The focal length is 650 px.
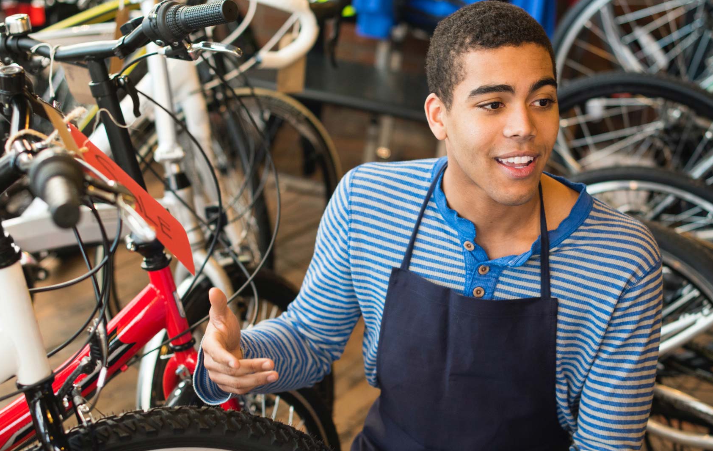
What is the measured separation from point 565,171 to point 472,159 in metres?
1.63

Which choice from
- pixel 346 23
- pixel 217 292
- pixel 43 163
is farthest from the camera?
pixel 346 23

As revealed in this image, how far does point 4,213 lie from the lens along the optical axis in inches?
92.6

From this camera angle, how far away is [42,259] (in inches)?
82.7

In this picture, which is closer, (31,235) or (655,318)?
(655,318)

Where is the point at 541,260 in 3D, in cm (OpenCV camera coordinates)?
(28, 5, 99)

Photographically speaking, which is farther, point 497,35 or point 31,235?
point 31,235

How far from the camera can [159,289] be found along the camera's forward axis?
1.04 meters

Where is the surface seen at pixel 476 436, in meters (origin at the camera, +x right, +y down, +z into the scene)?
(0.19, 0.34, 1.05)

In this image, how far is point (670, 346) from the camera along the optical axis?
150 centimetres

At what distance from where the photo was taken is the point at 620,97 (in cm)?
301

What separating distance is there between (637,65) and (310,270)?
86.9 inches

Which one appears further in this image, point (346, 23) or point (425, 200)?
point (346, 23)

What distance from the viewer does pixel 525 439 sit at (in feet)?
3.52

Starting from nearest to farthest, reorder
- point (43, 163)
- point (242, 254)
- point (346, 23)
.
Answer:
point (43, 163), point (242, 254), point (346, 23)

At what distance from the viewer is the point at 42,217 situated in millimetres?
1635

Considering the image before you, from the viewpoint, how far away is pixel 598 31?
109 inches

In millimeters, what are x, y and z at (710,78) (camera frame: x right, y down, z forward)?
(1329, -554, 2446)

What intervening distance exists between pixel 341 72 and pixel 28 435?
2.25m

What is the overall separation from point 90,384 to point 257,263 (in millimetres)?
673

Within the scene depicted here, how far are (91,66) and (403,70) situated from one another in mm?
2351

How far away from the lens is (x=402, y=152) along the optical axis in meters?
3.80

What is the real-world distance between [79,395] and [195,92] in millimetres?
949
